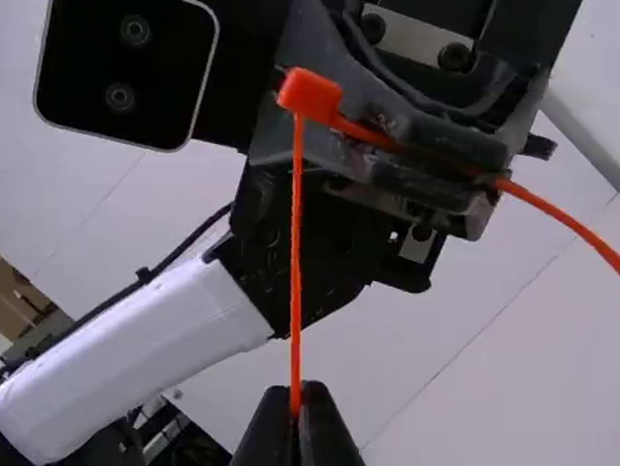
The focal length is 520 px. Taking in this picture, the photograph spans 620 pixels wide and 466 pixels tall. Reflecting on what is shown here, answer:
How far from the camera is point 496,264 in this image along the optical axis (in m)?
0.865

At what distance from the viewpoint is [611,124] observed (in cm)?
76.2

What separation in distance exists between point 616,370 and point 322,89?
26.15 inches

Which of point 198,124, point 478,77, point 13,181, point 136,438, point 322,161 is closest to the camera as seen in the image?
point 322,161

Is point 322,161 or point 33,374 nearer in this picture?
point 322,161

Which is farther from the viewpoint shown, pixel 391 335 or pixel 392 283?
pixel 391 335

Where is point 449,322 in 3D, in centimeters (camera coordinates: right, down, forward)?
(23.3, 15.0, 87.5)

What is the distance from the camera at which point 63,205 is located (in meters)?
0.818

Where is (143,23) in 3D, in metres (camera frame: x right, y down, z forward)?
(-0.043, -0.054, 0.131)

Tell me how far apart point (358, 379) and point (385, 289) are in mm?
161

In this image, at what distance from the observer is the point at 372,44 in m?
0.125

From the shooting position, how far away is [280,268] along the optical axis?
23.8 centimetres

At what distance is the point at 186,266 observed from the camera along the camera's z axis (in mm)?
261

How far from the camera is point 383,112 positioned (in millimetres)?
75

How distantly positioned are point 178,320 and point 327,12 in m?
0.186

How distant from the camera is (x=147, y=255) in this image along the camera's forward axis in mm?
836

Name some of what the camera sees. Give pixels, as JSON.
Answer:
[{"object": "thin strap", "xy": [296, 283]}]

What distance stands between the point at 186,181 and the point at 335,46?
0.749 metres
